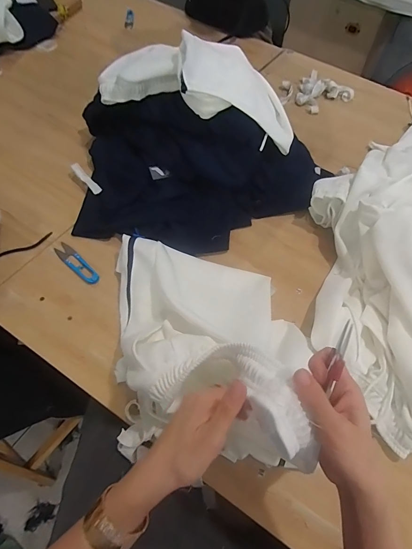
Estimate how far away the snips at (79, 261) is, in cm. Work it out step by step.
Endpoints: (56, 247), (94, 284)
Real size ≈ 10.1 cm
Size in the image = sqrt((94 - 56)^2 + (284 - 247)^2) = 53 px
Focal length ≈ 310 px
Distance = focal length * real size / size in the image = 310 * 10.1 / 53 = 59.1 cm
